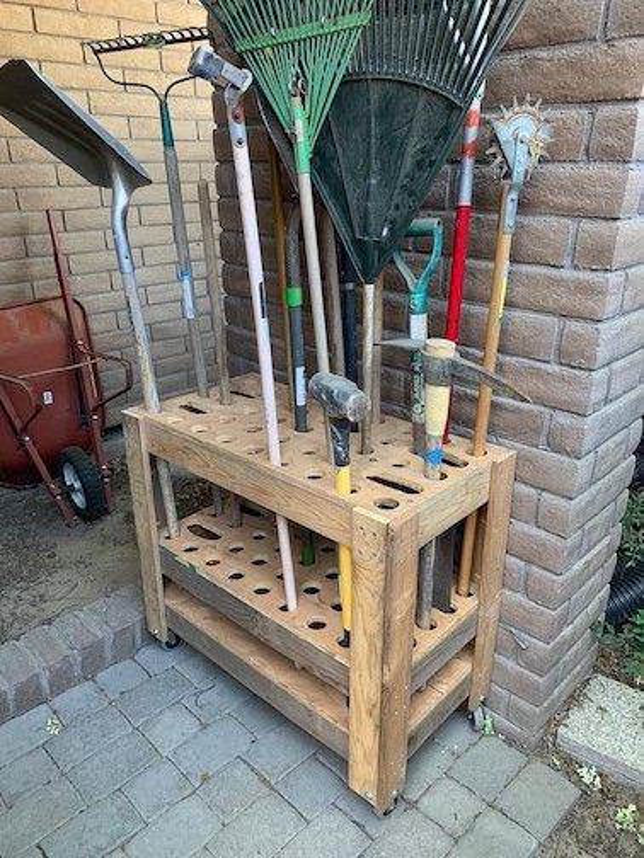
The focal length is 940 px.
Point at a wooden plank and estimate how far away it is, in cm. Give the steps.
Pixel: (380, 656)
Endpoints: (377, 806), (384, 520)
Size in pixels = √((384 - 377)² + (806 - 520)²) = 286 px
True size ≈ 66.2 cm
Depth = focal length × true size / size in pixels = 940 × 66.2 / 286 = 217.6 cm
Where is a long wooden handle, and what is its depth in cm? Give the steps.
Pixel: (484, 388)
Endpoints: (464, 593), (508, 184)
Size in pixels = √((508 - 464)² + (593 - 184)²) = 411 px
True size ≈ 96.5 cm
Depth = focal length × true size / size in pixels = 940 × 96.5 / 411 = 220.7 cm
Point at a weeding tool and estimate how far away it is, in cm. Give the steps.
Pixel: (256, 268)
Endpoints: (210, 48), (292, 610)
Size in pixels = √((292 - 210)² + (610 - 48)²) = 568 px
True size ≈ 123.6 cm
Depth = focal length × true size / size in pixels = 940 × 123.6 / 568 = 204.5 cm
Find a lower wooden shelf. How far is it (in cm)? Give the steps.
Pixel: (299, 681)
Endpoints: (169, 623), (442, 722)
Size in pixels = √((442 - 169)² + (722 - 623)²) = 290 px
True size ≈ 78.1 cm
Depth = focal length × true size / size in pixels = 940 × 78.1 / 290 = 253.2 cm
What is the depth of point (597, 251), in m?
2.110
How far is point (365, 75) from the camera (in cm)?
210.6
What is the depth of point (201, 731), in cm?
267.2
